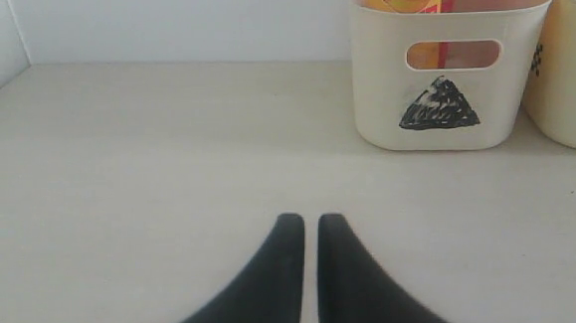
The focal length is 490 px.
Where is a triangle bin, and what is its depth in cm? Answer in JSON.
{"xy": [379, 77], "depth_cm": 44.1}
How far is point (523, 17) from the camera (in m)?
0.402
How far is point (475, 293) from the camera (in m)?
0.337
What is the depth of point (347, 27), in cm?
66.6
